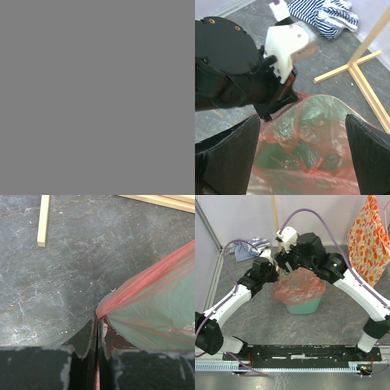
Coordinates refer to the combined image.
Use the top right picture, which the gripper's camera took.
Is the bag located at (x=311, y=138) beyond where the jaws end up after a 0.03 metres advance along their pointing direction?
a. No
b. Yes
b.

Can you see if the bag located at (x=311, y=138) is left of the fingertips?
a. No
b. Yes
a.

